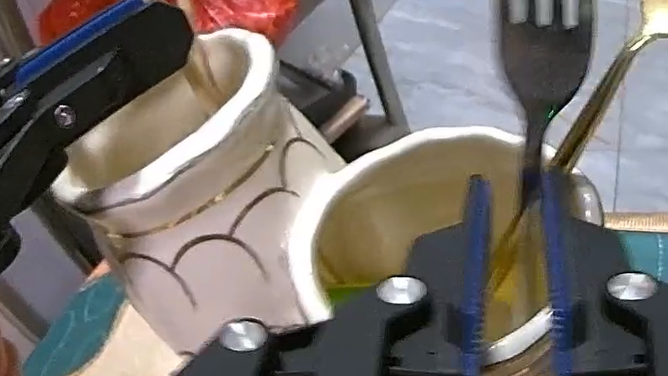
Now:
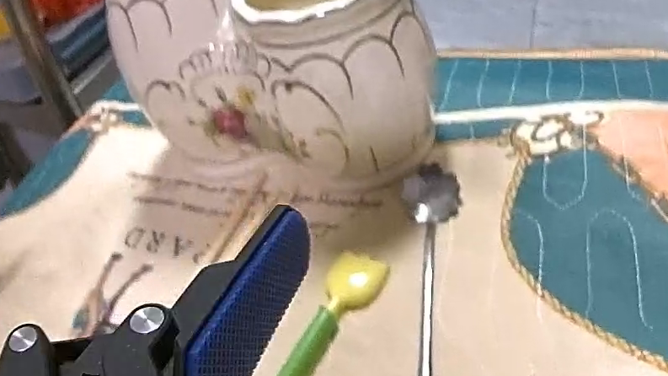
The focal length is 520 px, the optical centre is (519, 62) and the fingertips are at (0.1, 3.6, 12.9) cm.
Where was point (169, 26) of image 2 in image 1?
[192, 299]
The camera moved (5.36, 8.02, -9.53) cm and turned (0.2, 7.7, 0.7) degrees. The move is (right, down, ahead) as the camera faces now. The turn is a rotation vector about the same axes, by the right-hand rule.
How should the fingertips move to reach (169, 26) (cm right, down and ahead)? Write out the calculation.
Same point in image 1: (192, 299)
Lens distortion: too large to triangulate
Depth by eye ≈ 19.1 cm
Right of the camera ≈ -15.4 cm
Down from the camera ≈ -1.6 cm
From the fingertips = (right, down, depth) − fingertips = (-15.4, -1.6, 19.1) − (0.1, 3.6, 12.9) = (-15.5, -5.2, 6.2) cm
If I closed now, would that point be between the fingertips? no
